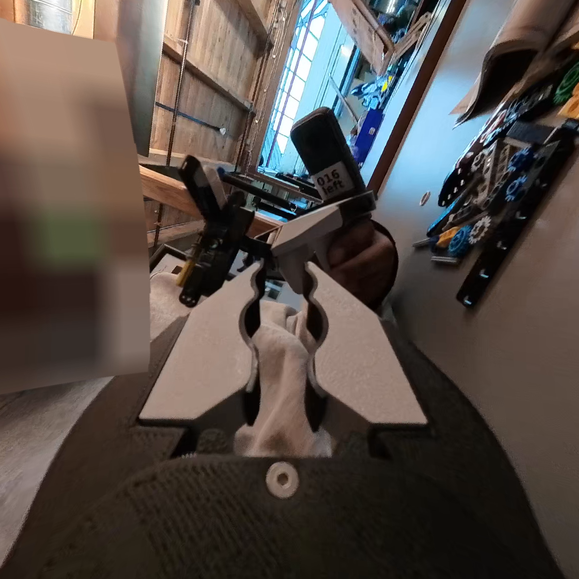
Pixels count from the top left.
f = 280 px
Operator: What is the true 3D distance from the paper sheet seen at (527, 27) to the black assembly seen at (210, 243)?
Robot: It comes to 0.215 m.
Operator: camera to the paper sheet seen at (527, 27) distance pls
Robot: Around 0.158 m.
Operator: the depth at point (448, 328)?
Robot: I'd estimate 0.170 m.
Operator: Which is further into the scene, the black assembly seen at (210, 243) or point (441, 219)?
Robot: Farther: point (441, 219)
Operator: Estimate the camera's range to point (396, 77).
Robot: About 4.507 m.
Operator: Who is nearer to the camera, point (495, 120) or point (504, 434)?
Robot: Point (504, 434) is nearer the lens.
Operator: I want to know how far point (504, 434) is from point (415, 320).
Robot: Estimated: 0.116 m.
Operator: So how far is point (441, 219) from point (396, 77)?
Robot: About 5.670 m apart.
